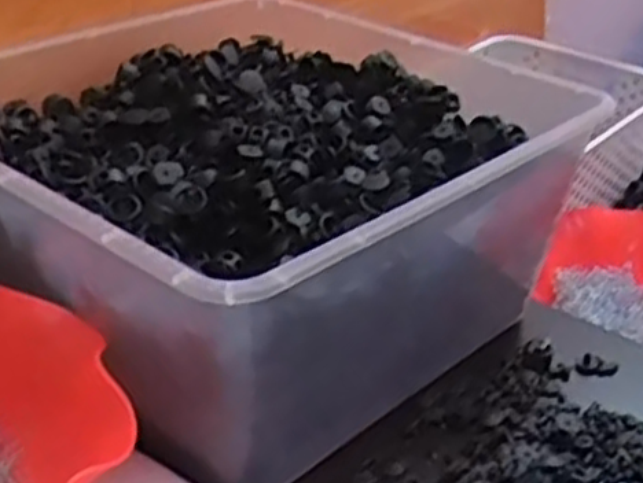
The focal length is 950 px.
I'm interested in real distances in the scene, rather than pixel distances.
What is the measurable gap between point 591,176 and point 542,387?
0.371 meters

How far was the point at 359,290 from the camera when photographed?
42.0 cm

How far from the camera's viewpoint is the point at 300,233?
0.502 m

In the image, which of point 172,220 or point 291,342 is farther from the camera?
point 172,220

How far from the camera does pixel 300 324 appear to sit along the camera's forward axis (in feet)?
1.302

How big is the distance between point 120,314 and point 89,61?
258 millimetres

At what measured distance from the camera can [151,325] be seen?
0.409m

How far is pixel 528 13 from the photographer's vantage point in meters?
1.049

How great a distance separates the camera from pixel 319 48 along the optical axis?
26.03 inches

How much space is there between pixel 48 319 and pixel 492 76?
0.974 ft

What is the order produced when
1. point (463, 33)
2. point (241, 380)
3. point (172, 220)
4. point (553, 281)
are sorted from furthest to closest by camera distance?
point (463, 33)
point (553, 281)
point (172, 220)
point (241, 380)

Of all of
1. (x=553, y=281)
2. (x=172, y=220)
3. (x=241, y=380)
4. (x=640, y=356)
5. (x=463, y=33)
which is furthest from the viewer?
(x=463, y=33)

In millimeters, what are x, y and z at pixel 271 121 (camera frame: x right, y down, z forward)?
(-29, -70, 565)

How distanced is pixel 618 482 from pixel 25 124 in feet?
1.239

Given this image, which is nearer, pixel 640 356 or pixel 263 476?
pixel 263 476

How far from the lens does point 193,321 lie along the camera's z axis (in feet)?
1.260

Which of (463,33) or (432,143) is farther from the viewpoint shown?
(463,33)

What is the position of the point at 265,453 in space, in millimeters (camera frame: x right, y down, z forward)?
(-25, 96, 427)

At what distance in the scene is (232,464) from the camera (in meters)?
0.432

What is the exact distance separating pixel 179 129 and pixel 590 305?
0.353m

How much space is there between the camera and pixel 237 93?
59.2 centimetres

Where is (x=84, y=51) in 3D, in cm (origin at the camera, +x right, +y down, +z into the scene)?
(-15.2, -12.1, 63.3)

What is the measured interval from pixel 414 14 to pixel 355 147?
479mm
